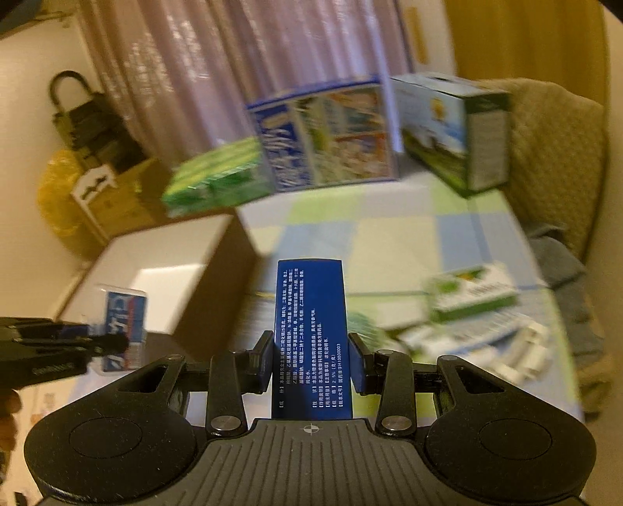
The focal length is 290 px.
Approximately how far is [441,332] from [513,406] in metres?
0.300

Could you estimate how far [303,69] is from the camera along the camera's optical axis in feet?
4.034

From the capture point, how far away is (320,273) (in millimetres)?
150

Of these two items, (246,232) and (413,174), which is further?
(413,174)

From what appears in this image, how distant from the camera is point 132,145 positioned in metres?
1.651

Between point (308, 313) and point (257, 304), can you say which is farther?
point (257, 304)

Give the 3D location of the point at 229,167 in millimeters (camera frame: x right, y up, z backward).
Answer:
(-195, 239, -640)

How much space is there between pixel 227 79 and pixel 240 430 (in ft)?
5.613

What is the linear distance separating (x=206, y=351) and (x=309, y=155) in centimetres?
44.3

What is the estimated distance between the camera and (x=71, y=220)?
1.197m

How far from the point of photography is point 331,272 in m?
0.150

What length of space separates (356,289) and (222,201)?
419 millimetres

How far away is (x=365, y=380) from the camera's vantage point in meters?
0.092

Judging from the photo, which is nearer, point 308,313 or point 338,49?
point 308,313

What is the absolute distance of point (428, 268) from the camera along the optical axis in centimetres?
40.7

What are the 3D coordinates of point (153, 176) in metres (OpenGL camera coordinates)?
(-0.743, 0.431, -1.171)

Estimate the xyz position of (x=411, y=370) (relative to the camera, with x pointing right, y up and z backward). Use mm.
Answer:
(30, -31, -81)

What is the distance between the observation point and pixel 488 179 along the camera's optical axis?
0.465 m

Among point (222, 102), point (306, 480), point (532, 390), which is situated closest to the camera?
point (306, 480)

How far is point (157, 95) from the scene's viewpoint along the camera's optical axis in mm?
1395

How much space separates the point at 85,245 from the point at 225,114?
3.777 feet

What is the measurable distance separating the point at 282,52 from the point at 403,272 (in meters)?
1.368

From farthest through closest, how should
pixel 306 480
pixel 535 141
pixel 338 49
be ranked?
pixel 338 49, pixel 535 141, pixel 306 480
